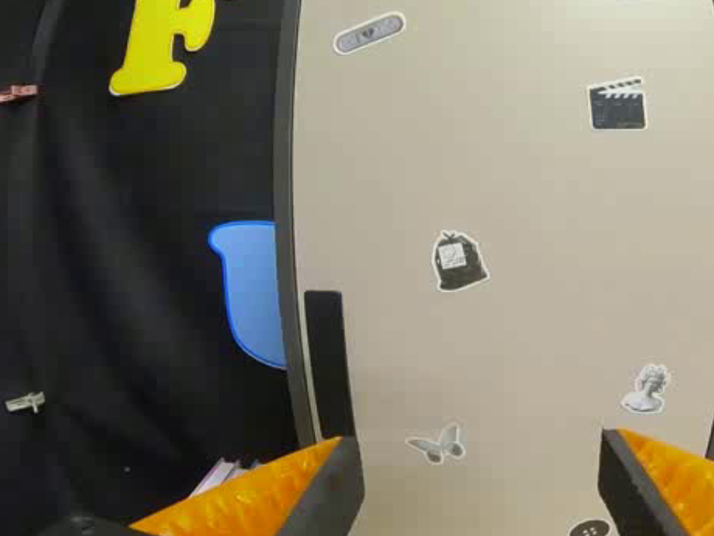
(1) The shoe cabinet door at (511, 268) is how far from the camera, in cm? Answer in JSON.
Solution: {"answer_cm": 36.8}
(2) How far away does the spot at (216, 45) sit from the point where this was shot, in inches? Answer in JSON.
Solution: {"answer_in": 33.9}
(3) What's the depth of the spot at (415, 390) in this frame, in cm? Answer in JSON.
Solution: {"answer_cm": 40.1}
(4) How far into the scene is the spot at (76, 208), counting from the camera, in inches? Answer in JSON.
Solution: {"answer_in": 35.4}
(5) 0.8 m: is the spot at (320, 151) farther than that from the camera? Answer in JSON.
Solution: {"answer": false}
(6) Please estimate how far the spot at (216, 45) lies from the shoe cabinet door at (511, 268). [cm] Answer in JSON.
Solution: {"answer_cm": 79.1}
